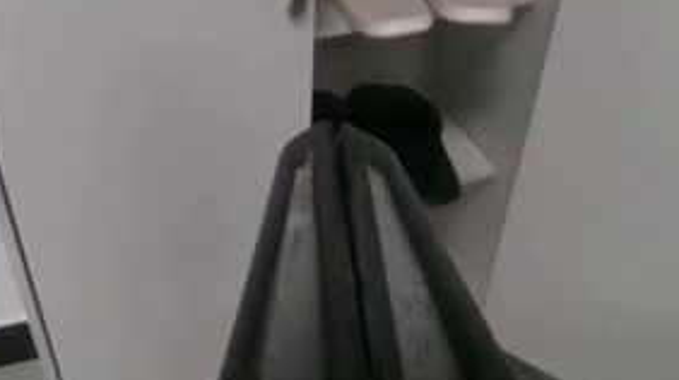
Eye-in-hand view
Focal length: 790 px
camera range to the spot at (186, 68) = 51.6 cm
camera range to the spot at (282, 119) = 57.6 cm
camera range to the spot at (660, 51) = 61.2 cm
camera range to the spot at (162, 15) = 48.5 cm
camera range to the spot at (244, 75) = 54.0 cm
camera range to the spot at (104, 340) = 64.5 cm
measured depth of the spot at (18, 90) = 47.2 cm
